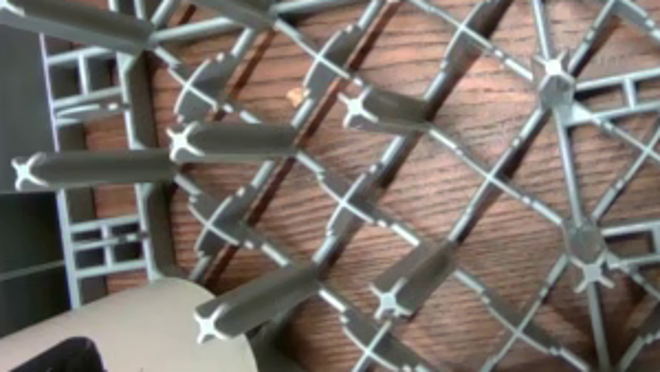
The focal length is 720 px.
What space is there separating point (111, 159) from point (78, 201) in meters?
0.071

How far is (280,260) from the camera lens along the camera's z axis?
0.286 metres

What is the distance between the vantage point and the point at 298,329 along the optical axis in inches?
11.85

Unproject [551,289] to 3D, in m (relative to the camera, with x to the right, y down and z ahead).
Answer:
(0.082, 0.038, 0.262)

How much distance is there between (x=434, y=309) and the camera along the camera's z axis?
282 mm

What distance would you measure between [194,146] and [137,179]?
0.257 ft

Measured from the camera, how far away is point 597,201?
0.255m

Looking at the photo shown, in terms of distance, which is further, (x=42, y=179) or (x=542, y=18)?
(x=542, y=18)

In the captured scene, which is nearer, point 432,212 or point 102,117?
point 432,212

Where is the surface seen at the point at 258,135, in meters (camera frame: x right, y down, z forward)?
(-0.023, -0.017, 0.245)

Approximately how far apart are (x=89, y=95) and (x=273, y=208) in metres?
0.090

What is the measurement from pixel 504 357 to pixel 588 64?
0.115 meters

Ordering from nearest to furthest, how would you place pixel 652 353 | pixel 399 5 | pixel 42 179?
pixel 42 179 < pixel 652 353 < pixel 399 5

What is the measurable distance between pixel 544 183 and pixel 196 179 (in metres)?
0.143

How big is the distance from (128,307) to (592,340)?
16.2 centimetres

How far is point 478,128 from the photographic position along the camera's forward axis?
0.272 m

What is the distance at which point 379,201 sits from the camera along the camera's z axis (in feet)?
0.942

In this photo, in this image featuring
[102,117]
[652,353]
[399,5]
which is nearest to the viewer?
[652,353]

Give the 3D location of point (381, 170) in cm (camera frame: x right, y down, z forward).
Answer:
(2.0, -0.6, 26.9)

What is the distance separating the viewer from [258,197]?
0.292 m

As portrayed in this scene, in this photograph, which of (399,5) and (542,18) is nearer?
(542,18)

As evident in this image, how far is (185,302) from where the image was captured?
9.88 inches

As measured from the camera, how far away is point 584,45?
0.244 meters
